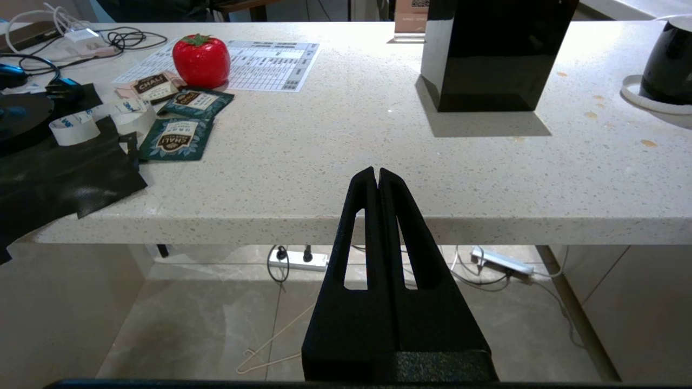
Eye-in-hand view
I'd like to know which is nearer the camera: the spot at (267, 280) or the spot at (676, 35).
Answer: The spot at (676, 35)
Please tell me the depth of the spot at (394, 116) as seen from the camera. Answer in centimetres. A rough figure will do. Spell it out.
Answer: Forty-four centimetres
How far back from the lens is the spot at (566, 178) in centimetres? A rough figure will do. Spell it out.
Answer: Thirty-five centimetres
